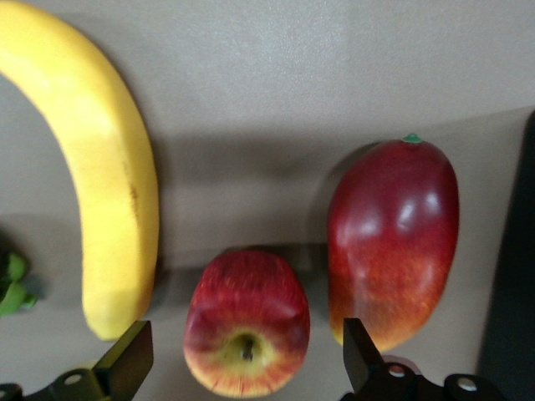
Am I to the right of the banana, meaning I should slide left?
yes
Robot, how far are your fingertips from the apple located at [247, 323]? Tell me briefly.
0.5 in, roughly.
